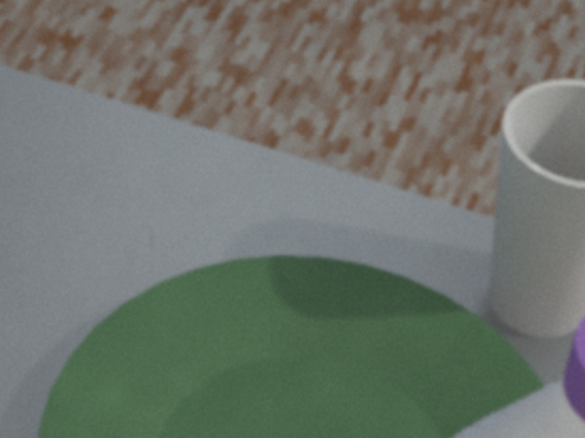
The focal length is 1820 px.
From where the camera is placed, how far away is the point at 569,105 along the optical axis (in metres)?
0.817

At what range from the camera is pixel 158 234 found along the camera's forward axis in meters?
0.876

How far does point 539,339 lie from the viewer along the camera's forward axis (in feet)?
2.788

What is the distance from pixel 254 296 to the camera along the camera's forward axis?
0.835m

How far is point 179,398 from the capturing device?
2.635ft

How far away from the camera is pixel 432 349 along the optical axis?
0.824 meters

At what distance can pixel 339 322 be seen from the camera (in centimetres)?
83.3

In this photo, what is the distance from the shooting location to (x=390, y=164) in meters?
2.008

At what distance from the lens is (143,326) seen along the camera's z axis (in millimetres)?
815
